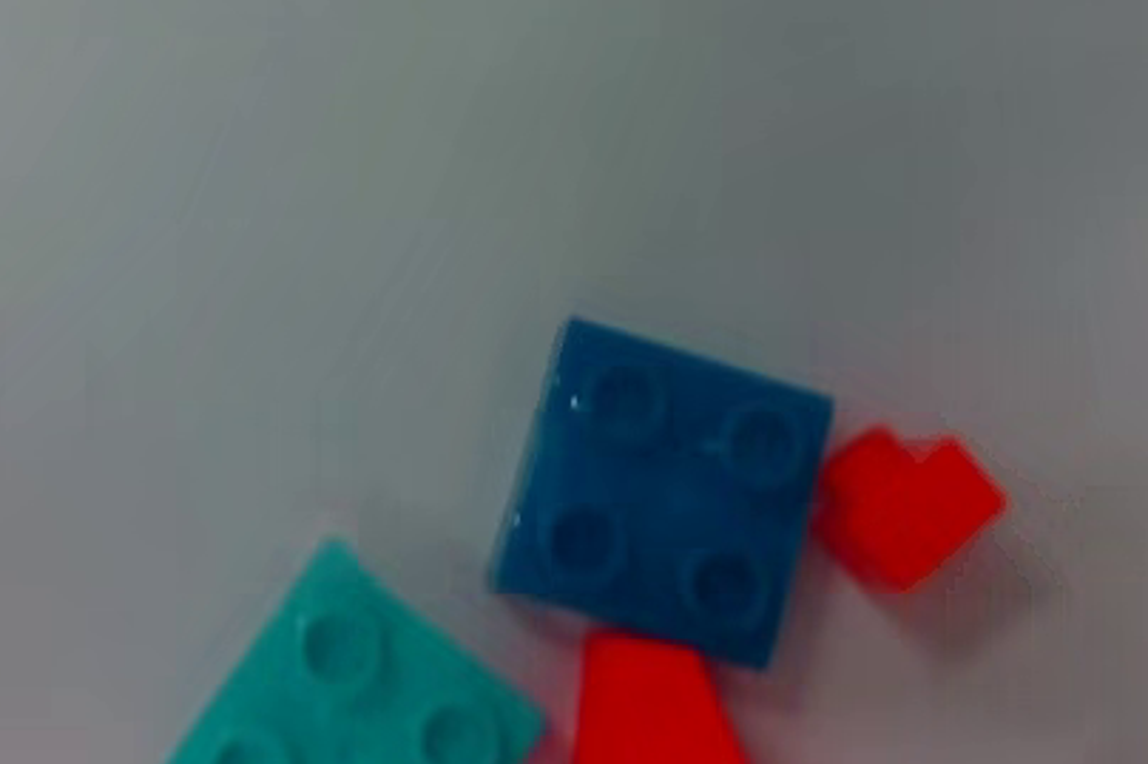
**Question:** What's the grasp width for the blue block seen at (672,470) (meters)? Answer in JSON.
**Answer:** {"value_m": 0.031}

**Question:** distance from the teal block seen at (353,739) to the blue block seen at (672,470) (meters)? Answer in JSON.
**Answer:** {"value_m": 0.045}

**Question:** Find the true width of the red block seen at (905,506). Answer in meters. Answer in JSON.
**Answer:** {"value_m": 0.019}

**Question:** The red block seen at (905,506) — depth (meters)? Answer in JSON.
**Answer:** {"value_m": 0.189}

